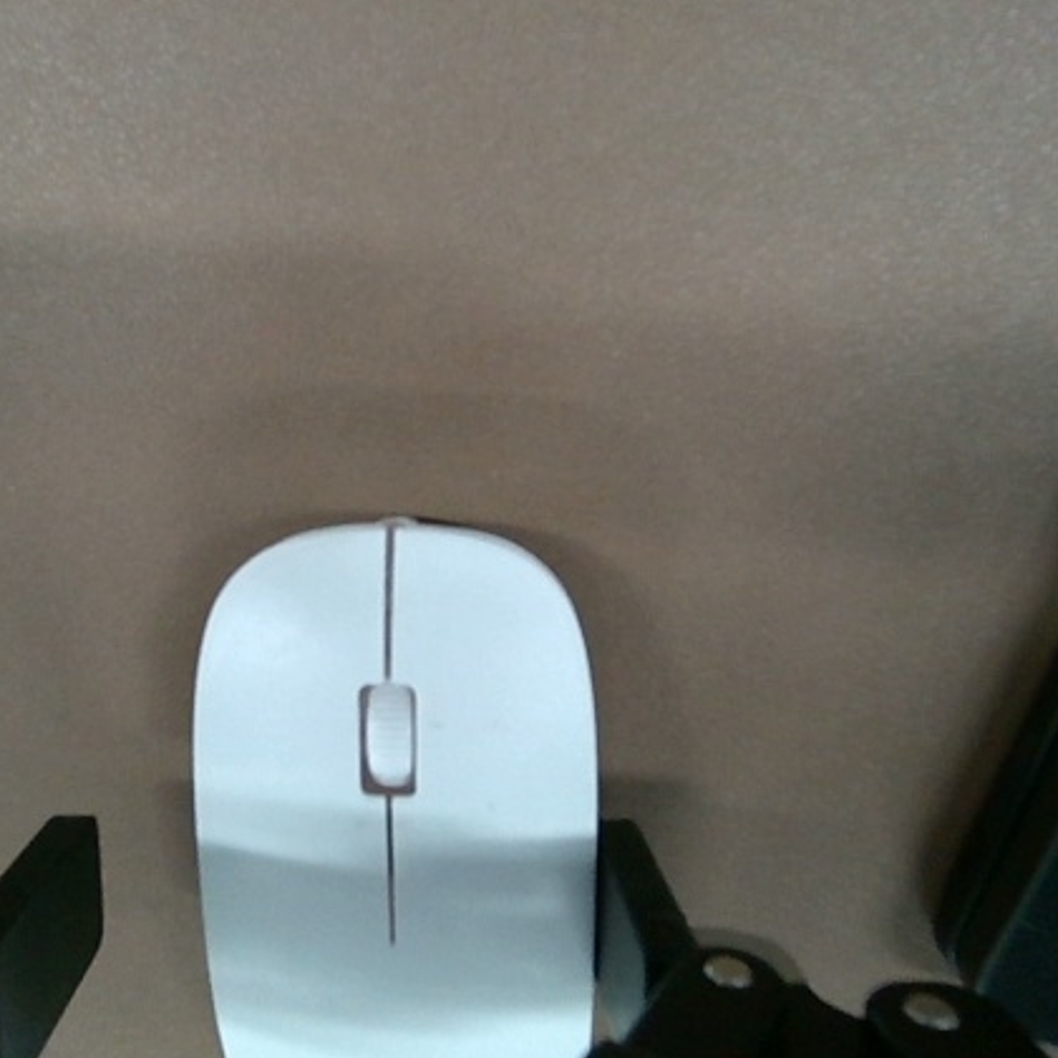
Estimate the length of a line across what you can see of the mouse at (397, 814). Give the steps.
Physical size: about 5.5 cm
Endpoints: (195, 814), (595, 814)
Size in pixels = 595 - 195 = 400 px
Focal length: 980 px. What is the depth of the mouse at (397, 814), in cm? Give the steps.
Distance = focal length * physical size / size in pixels = 980 * 5.5 / 400 = 13.5 cm
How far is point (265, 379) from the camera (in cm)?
14.1
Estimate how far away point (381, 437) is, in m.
0.14
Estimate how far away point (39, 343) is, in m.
0.14
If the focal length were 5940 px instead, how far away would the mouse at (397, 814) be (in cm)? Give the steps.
Distance = focal length * physical size / size in pixels = 5940 * 5.5 / 400 = 81.7 cm
